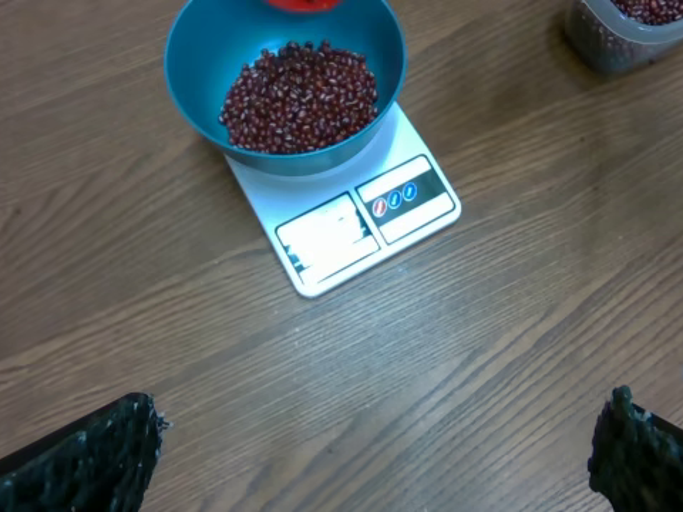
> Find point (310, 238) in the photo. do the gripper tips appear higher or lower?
Lower.
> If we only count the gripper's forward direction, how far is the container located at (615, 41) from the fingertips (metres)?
About 0.372 metres.
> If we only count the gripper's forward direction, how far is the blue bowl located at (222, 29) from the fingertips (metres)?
About 0.327 metres.
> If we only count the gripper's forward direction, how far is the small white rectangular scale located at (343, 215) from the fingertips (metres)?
About 0.280 metres.
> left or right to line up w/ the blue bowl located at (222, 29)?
Left.
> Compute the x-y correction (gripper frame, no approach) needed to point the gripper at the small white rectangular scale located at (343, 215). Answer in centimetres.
Left 3.3 centimetres and down 6.2 centimetres.
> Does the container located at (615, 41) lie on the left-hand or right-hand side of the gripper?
Right.
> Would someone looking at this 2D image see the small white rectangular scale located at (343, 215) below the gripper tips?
No.
